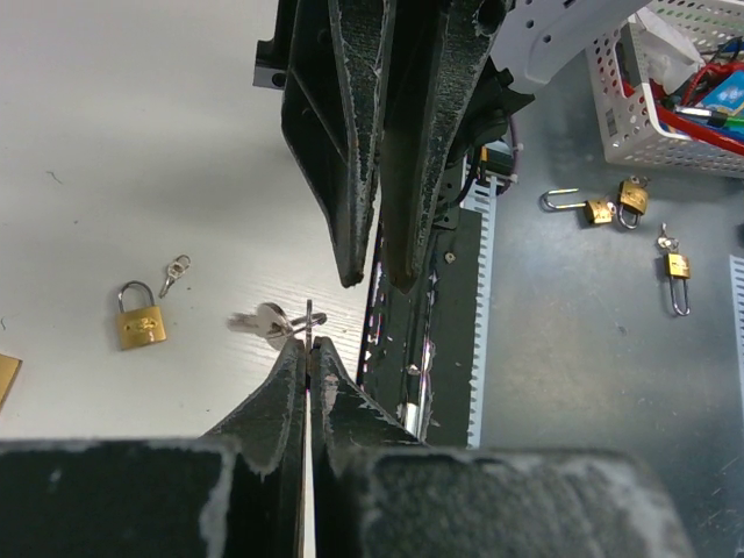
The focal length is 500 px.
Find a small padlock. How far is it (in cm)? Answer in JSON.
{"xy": [138, 322], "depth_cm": 42.7}
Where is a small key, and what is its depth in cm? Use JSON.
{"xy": [179, 266], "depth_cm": 45.7}
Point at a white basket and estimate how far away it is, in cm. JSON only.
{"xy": [703, 157], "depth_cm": 59.9}
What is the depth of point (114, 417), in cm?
41.3
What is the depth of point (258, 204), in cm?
49.4
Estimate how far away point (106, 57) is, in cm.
49.3
